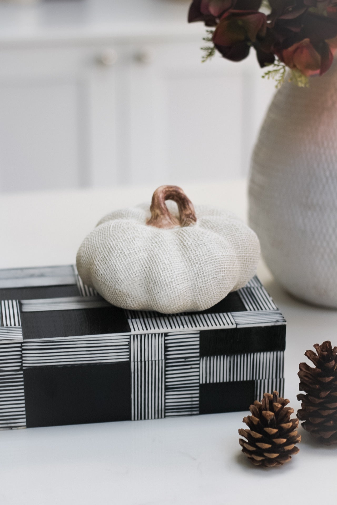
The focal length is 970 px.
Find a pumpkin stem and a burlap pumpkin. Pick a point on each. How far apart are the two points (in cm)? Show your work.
Pumpkin stem: pixel (163, 211), depth ≈ 87.0 cm
Burlap pumpkin: pixel (168, 255), depth ≈ 81.7 cm
Gap in the image plane ≈ 3.9 cm
Depth gap = 87.0 - 81.7 = 5.3 cm
Straight-line distance = √(gap in the image plane² + depth gap²) = √(3.9² + 5.3²) = 6.6 cm
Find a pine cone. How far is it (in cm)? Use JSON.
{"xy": [269, 432], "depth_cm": 75.0}
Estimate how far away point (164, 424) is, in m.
0.829
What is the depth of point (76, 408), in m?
0.822
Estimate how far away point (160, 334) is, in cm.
80.9
